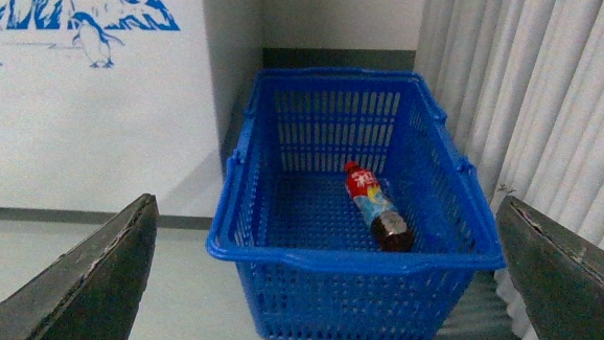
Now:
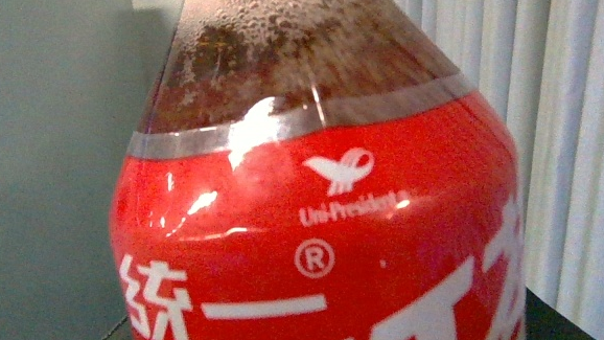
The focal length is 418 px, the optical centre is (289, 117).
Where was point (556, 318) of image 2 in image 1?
on the gripper
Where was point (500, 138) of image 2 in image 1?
out of view
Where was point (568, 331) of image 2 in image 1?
on the gripper
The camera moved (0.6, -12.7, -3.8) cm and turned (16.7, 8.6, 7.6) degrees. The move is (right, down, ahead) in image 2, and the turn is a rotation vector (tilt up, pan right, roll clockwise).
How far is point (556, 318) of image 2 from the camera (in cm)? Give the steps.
Same point in image 1: it moves with the camera, so can't triangulate
Estimated depth ~ 7.1 cm
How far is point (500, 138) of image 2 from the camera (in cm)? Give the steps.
Same point in image 1: out of view, so can't triangulate
Estimated depth ~ 7.6 cm
